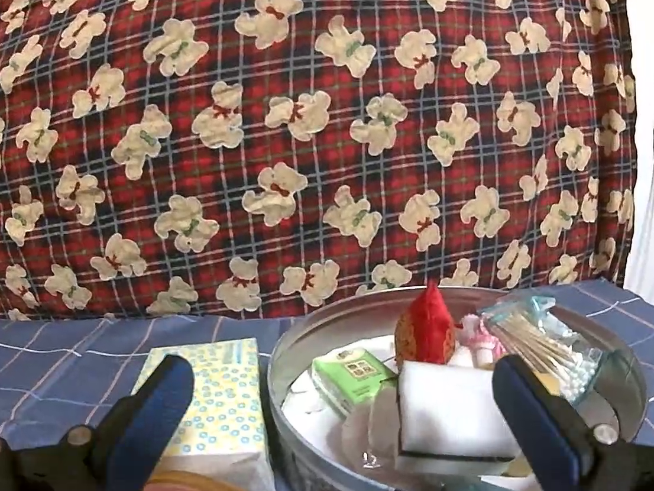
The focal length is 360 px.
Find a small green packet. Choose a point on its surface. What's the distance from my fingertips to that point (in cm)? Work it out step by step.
Where the fingertips would meet: pixel (340, 349), depth ≈ 13.1 cm
Small green packet: pixel (352, 373), depth ≈ 26.6 cm
Ahead = object depth - fingertip depth = 26.6 - 13.1 = 13.5 cm
Right of the fingertips ≈ 0.8 cm
Down from the fingertips ≈ 5.5 cm
Distance = sqrt(ahead^2 + right^2 + down^2) = sqrt(13.5^2 + 0.8^2 + 5.5^2) = 14.6 cm
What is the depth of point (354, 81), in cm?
39.0
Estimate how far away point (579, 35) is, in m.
0.429
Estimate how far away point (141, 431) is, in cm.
7.3
